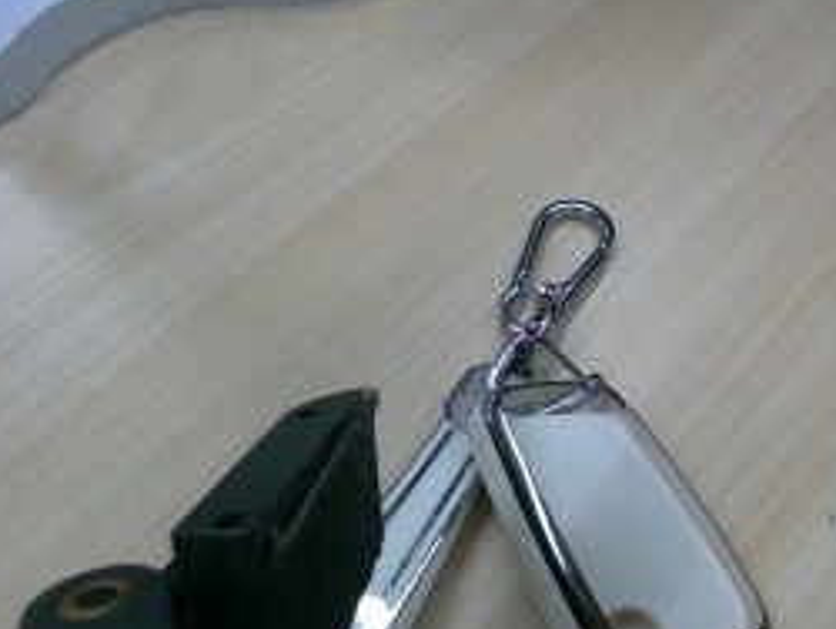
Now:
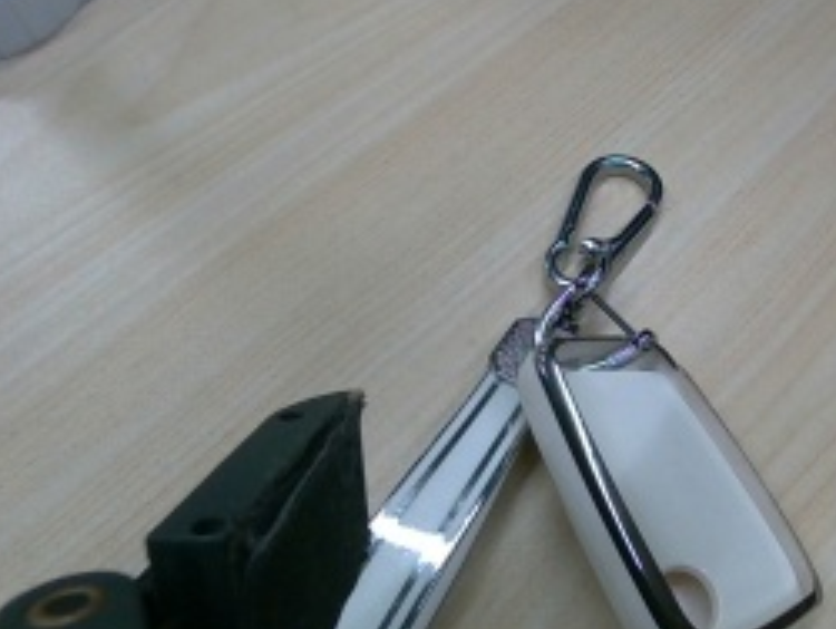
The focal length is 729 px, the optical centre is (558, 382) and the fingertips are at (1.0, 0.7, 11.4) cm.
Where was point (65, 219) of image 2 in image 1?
[37, 284]
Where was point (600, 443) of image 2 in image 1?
[545, 489]
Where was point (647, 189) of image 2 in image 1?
[600, 232]
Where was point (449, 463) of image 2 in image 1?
[403, 512]
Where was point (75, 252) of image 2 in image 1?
[46, 316]
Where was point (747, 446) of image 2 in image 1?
[699, 483]
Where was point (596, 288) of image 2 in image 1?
[547, 333]
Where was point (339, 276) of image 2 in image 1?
[301, 329]
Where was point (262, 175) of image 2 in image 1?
[227, 233]
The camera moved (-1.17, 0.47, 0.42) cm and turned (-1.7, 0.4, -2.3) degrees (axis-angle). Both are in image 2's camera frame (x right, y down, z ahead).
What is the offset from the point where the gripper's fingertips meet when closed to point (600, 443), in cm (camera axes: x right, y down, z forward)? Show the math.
Match in image 1: (545, 489)
Lens distortion: small
With the camera's turn undone = (545, 489) rotated by (1.7, -0.4, 2.3) degrees = (536, 466)
Shift in x = 536 - 600 = -64 px
Pixels from centre = 536 - 558 = -22 px
Depth = (focal length · move right - pixels from centre · move ahead) / shift = (729 · (-1.17) - (-22) · 0.42) / (-64) = (-852.93 - (-9.24)) / (-64) = -843.69 / (-64) = 13.2 cm
Right of the camera = (x - centre x) · depth / focal length = (600 - 558) · 13.2 / 729 = 0.8 cm
Down from the camera = (y - centre y) · depth / focal length = (443 - 382) · 13.2 / 729 = 1.1 cm
Offset = (right, down, depth) - fingertips = (0.8, 1.1, 13.2) - (1.0, 0.7, 11.4) = (-0.2, 0.4, 1.8) cm
If I closed now, would that point be between the fingertips? no
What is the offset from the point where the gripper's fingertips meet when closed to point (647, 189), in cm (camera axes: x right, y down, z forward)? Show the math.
Match in image 1: (600, 232)
Lens distortion: small
With the camera's turn undone = (600, 232) rotated by (1.7, -0.4, 2.3) degrees = (602, 211)
Shift in x = 602 - 647 = -45 px
Pixels from centre = 602 - 558 = 44 px
Depth = (focal length · move right - pixels from centre · move ahead) / shift = (729 · (-1.17) - 44 · 0.42) / (-45) = (-852.93 - 18.48) / (-45) = -871.41 / (-45) = 19.4 cm
Right of the camera = (x - centre x) · depth / focal length = (647 - 558) · 19.4 / 729 = 2.4 cm
Down from the camera = (y - centre y) · depth / focal length = (189 - 382) · 19.4 / 729 = -5.1 cm
Offset = (right, down, depth) - fingertips = (2.4, -5.1, 19.4) - (1.0, 0.7, 11.4) = (1.4, -5.8, 8.0) cm
If I closed now, would that point be between the fingertips? no
